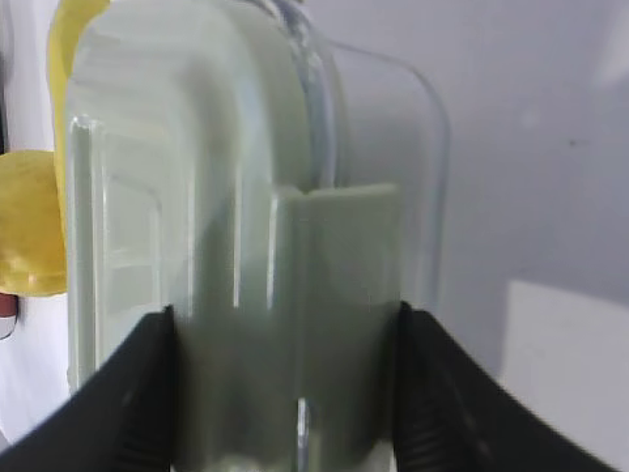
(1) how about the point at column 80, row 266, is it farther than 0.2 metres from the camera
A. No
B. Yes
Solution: A. No
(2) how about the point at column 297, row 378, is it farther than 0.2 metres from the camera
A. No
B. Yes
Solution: A. No
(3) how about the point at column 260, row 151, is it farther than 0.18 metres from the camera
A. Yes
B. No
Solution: B. No
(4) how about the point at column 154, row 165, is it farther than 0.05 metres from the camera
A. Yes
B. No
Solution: A. Yes
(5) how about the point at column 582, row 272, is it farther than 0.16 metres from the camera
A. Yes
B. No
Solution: B. No
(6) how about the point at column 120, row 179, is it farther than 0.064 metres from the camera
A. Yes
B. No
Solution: A. Yes
